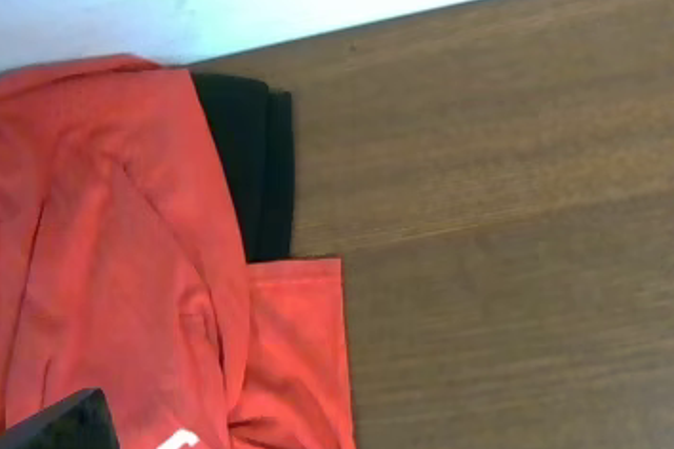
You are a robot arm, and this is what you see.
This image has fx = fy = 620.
<question>My fingers vs the red cloth located at (21, 200): how far apart, left to right? In centimeters, please. A rough figure will do. Digits only. Positive means right.</question>
<answer>-25</answer>
<question>From the fingertips, how far forward (along the gripper axis) is the red cloth located at (21, 200)? In centimeters, please. A rough figure will do. Digits only.</question>
<answer>28</answer>
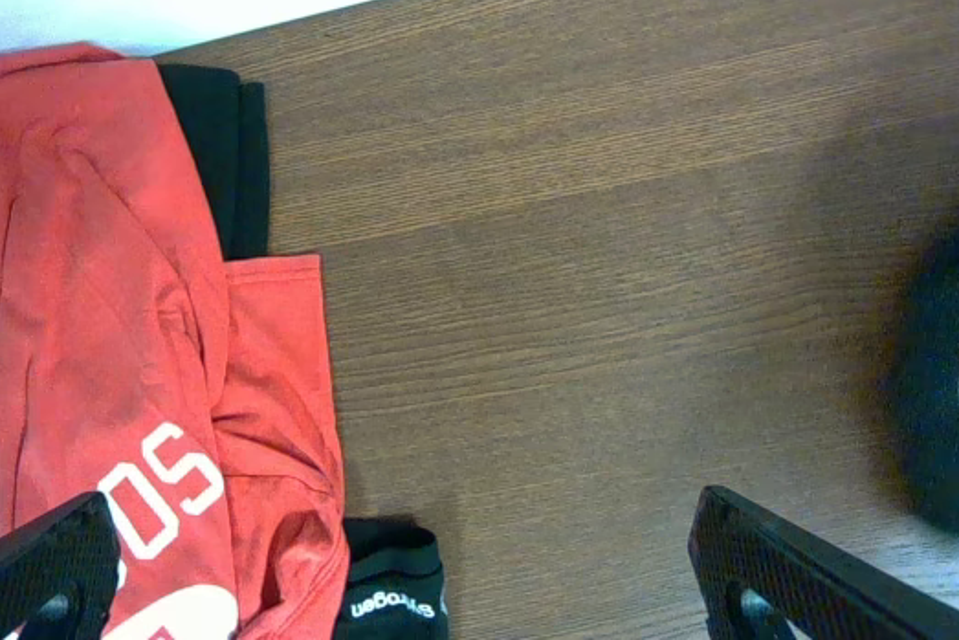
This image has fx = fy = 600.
<question>My fingers vs the red cloth located at (90, 362): how far apart, left to right? In centimeters, please. A rough figure will do. Digits only. Count right as positive.</question>
<answer>-18</answer>
<question>From the fingertips, how far forward (along the gripper axis) is the red cloth located at (90, 362)? In centimeters, please. A rough figure will do. Digits only.</question>
<answer>22</answer>
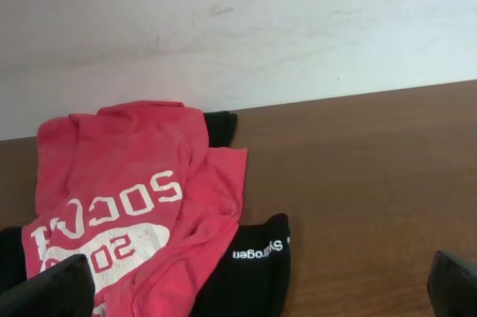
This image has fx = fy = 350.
<question>My fingers vs the red cloth located at (139, 189): how far apart, left to right? In centimeters, please. A rough figure will do. Digits only. Count right as positive.</question>
<answer>-14</answer>
<question>From the fingertips, how far forward (along the gripper axis) is the red cloth located at (139, 189)? In centimeters, please. A rough figure will do. Digits only.</question>
<answer>26</answer>
